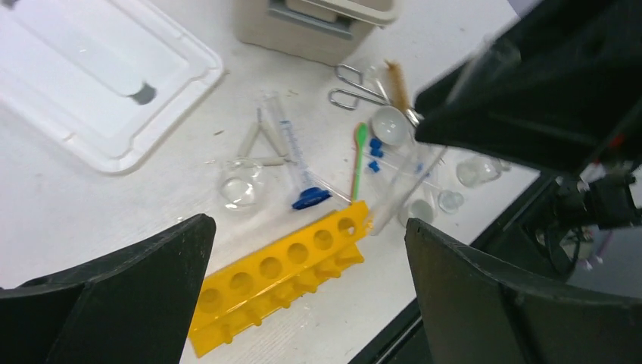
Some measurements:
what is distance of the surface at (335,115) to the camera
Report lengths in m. 0.505 m
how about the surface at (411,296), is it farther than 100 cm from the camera no
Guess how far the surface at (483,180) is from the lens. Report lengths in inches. 21.1 in
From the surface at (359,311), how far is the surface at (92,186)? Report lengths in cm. 36.7 cm
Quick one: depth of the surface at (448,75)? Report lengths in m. 0.175 m
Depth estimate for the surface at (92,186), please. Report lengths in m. 0.376 m
